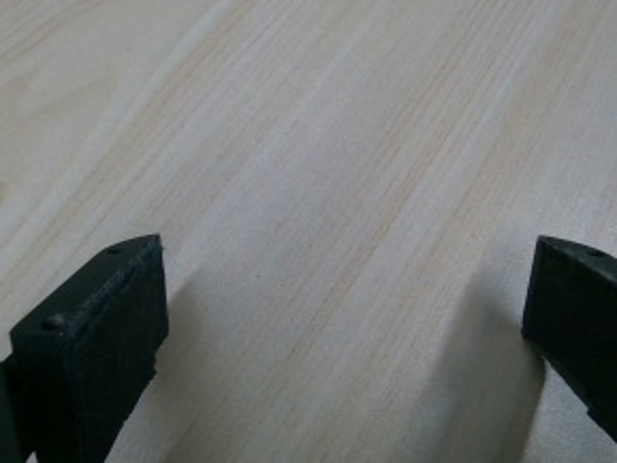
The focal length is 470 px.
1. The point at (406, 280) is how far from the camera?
around 10.8 cm
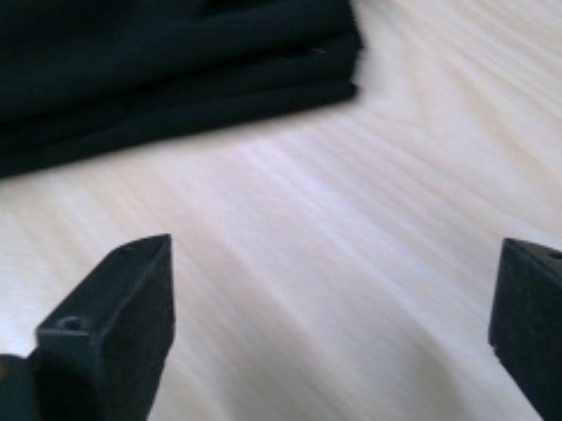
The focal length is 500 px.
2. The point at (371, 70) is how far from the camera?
around 16.4 cm
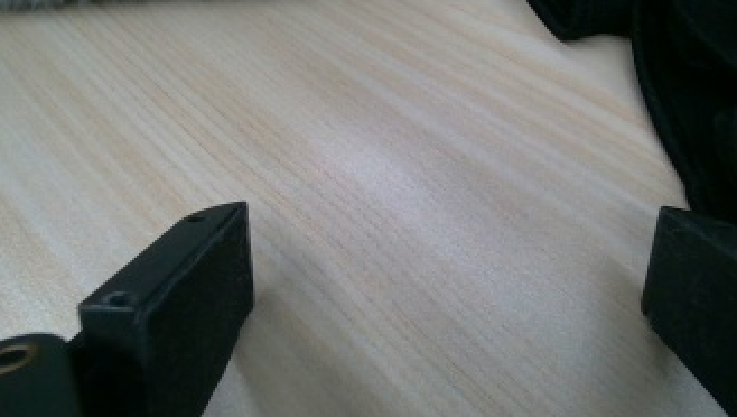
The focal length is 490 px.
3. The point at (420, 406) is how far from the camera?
around 9.3 cm
